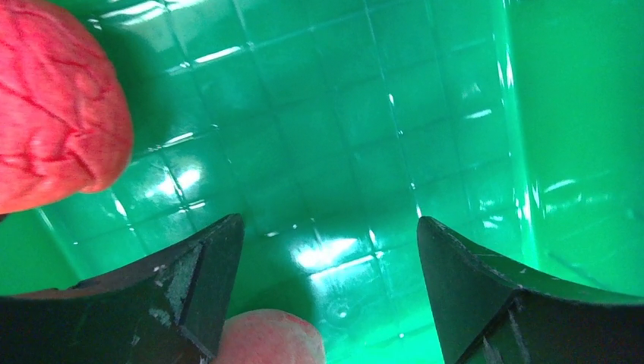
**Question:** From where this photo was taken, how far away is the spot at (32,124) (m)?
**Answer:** Approximately 0.083 meters.

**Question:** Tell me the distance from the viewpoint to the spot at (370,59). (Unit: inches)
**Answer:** Approximately 5.5 inches.

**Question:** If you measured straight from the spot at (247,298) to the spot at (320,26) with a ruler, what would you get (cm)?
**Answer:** Approximately 13.1 centimeters.

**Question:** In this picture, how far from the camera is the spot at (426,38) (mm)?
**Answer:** Approximately 140 millimeters.

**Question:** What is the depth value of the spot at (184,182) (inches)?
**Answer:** Approximately 5.7 inches.

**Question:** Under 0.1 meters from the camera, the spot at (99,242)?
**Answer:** No.

